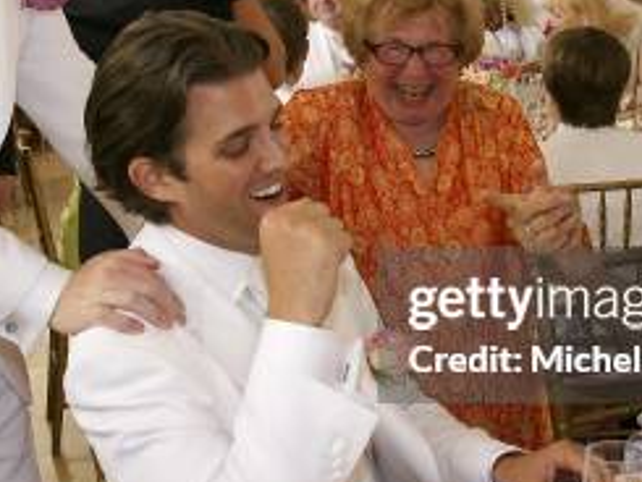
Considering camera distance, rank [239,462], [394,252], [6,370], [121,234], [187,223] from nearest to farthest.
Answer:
[239,462], [187,223], [6,370], [394,252], [121,234]

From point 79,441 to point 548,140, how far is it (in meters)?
1.97

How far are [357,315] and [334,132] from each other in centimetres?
73

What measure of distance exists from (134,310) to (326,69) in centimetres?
339

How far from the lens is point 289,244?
146 centimetres

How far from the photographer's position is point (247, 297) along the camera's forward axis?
1760mm

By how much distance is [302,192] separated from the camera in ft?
8.92

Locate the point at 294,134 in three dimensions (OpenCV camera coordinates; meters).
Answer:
(-0.05, -0.22, 2.74)

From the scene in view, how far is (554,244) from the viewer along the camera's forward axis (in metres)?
2.43

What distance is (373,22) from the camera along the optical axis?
2.64 meters

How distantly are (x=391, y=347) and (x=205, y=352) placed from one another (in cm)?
60

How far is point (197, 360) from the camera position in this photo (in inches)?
64.3

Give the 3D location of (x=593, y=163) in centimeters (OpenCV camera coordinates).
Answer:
(66, -19, 327)

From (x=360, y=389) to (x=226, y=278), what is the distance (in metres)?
0.29

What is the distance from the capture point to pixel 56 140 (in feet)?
7.69

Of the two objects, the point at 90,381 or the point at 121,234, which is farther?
the point at 121,234

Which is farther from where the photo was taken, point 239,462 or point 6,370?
point 6,370

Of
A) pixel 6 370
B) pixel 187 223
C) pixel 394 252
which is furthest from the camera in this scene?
pixel 394 252

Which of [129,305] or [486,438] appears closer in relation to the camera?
[129,305]

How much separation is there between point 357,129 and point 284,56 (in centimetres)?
152

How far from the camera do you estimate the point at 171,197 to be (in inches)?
68.6

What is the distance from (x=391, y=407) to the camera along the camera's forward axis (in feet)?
6.30

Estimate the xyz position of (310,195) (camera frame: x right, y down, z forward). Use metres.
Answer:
(-0.02, -0.10, 2.74)
